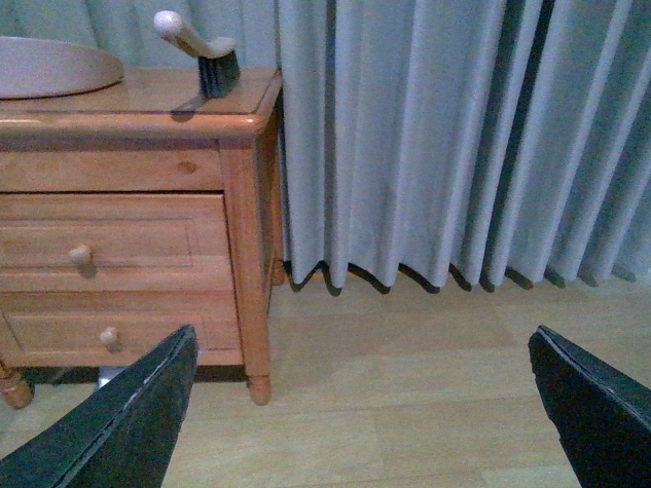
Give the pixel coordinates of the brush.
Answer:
[201, 51]

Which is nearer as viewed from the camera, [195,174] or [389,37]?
[195,174]

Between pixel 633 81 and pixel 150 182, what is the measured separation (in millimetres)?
851

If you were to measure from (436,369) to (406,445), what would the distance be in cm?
19.2

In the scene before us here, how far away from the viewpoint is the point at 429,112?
31.65 inches

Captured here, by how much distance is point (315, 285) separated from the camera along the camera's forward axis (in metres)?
1.06

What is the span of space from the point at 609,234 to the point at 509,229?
0.805 ft

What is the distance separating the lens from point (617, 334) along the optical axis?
2.984 feet

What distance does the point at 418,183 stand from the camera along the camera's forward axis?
0.86 m

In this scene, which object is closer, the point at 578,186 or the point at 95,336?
the point at 95,336

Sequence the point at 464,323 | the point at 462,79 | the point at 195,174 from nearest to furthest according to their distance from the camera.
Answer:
the point at 195,174
the point at 462,79
the point at 464,323

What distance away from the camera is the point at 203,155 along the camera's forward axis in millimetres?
496

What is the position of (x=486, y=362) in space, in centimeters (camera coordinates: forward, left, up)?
(84.8, -33.8, -24.7)

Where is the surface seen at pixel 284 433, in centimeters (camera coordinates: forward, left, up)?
(69.6, 7.0, -32.5)

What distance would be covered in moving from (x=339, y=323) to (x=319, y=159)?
372mm

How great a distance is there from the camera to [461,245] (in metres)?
0.92

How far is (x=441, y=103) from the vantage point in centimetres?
79.0

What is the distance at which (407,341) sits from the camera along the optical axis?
897mm
